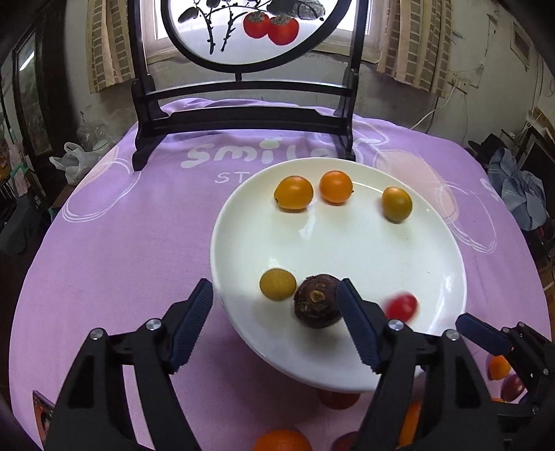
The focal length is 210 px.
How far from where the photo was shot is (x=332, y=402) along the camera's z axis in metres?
0.115

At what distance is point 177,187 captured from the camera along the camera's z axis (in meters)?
0.255

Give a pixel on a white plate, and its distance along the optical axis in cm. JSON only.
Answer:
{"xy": [347, 250], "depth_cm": 20.5}

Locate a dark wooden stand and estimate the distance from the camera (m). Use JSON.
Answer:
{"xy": [243, 115], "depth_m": 0.311}

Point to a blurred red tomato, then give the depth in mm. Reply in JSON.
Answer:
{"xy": [401, 307], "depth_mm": 148}

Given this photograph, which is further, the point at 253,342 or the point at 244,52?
the point at 244,52

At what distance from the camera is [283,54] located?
211 millimetres

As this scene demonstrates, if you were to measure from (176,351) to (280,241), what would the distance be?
0.155 metres

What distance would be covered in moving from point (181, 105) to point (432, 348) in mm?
566

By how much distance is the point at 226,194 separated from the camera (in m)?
0.248

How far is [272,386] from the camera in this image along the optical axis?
12.9 cm

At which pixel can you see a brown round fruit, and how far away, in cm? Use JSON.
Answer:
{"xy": [317, 305], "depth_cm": 14.3}

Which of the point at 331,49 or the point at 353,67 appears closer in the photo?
the point at 353,67

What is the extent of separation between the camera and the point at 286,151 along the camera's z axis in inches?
12.35

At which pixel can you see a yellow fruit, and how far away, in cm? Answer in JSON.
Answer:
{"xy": [278, 284], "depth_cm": 16.3}

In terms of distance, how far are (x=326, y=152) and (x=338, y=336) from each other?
26.7cm

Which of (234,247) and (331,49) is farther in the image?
(331,49)

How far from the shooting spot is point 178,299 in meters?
0.169

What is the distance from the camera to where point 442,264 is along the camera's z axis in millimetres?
180

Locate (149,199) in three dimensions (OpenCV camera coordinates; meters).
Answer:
(-0.163, -0.038, 0.242)

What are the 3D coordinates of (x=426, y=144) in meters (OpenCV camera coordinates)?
(0.344, -0.191, 0.363)

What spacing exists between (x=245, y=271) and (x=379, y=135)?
0.377 metres
